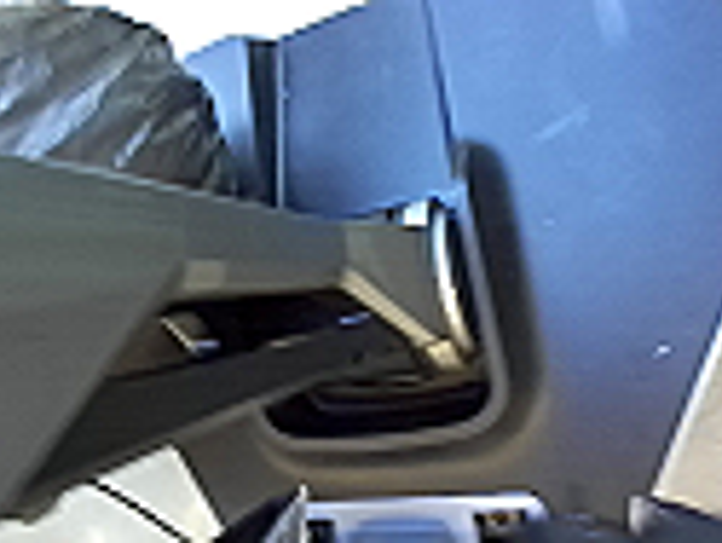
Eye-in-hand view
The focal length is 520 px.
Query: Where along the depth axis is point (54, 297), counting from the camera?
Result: 12.1 cm.
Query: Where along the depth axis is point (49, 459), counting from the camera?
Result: 12.6 cm.
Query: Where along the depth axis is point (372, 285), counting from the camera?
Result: 27.5 cm.
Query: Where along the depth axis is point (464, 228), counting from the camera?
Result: 36.5 cm.
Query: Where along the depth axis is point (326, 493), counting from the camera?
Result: 44.1 cm.
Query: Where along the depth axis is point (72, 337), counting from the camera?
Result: 12.4 cm.
